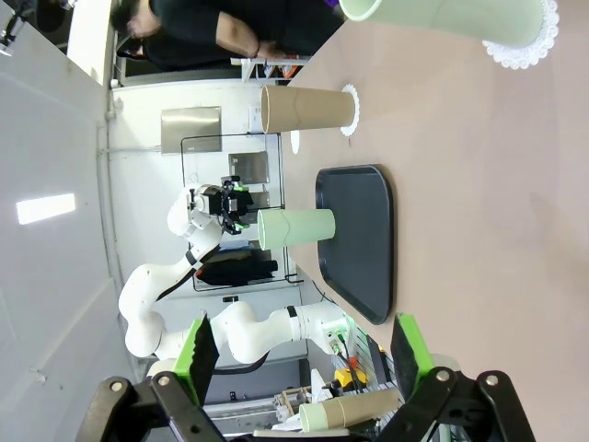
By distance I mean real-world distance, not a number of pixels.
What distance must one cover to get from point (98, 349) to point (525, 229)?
3789 mm

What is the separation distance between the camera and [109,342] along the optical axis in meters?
3.327

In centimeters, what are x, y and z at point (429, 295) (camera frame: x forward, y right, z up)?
(40.5, 16.9, -8.5)

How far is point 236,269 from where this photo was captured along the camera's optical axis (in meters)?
4.155

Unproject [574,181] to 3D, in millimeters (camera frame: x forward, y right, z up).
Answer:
(191, 210, 37)

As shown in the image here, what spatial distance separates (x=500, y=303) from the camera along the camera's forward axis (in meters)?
0.282

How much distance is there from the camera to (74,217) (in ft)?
9.203

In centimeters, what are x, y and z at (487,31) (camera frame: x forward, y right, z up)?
(19.2, 14.2, 15.0)

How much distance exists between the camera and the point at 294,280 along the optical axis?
440.6 cm

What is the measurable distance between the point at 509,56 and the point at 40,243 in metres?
2.948

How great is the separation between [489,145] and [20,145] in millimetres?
2777

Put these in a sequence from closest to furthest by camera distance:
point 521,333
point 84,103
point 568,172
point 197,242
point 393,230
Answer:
point 568,172, point 521,333, point 393,230, point 197,242, point 84,103

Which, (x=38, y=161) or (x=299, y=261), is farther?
(x=38, y=161)

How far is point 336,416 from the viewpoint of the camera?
0.714m

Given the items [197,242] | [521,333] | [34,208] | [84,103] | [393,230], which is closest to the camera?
[521,333]

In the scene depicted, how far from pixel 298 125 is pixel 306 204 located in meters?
0.379

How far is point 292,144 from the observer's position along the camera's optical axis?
3.300 ft

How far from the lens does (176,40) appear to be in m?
1.911

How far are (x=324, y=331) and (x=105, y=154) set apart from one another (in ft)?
12.521

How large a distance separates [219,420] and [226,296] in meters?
1.614

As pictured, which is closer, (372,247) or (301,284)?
(372,247)

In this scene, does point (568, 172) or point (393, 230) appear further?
point (393, 230)

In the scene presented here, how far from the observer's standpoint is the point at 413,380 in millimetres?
102
